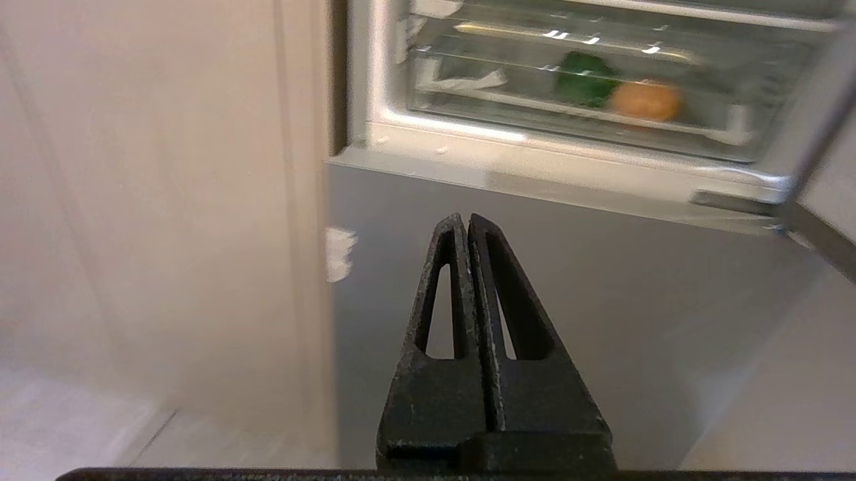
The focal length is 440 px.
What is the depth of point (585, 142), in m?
0.549
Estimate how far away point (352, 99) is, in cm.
56.5
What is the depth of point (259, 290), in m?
0.796
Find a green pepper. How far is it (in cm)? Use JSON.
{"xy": [586, 82], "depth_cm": 54.2}
